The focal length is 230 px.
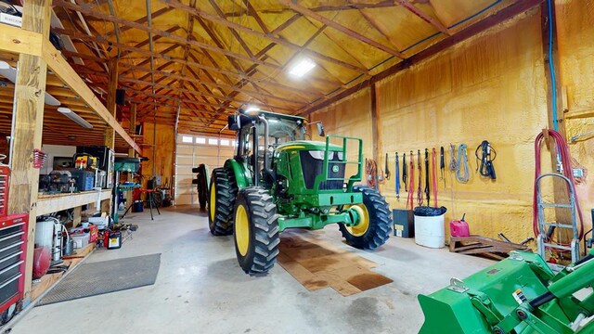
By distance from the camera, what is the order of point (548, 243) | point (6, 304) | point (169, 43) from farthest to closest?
point (169, 43), point (548, 243), point (6, 304)

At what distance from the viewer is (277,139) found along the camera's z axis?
409 cm

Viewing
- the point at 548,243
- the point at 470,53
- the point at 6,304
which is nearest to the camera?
the point at 6,304

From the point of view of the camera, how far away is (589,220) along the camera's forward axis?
8.65ft

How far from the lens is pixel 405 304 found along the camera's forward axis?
1.83 metres

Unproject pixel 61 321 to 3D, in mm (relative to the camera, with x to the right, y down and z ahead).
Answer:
(-1664, 1093, 1606)

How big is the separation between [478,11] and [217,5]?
4.70m

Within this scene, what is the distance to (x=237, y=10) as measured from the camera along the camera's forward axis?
4801mm

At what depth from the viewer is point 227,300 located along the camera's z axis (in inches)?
75.2

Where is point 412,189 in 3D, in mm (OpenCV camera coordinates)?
(2246, 442, 4414)

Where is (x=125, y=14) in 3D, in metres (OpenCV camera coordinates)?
(-3.53, -3.15, 4.69)

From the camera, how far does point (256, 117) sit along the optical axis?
3.37m

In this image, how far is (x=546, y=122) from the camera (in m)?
2.90

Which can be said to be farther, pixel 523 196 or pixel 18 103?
pixel 523 196

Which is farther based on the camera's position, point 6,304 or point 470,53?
point 470,53

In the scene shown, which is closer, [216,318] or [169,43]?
[216,318]

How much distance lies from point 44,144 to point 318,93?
26.8ft

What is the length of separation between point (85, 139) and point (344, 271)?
269 inches

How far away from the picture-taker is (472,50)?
3627 mm

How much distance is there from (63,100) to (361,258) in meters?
4.33

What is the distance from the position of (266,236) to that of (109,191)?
408 cm

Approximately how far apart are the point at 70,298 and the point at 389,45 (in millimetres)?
5758

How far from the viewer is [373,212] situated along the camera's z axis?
10.4 ft
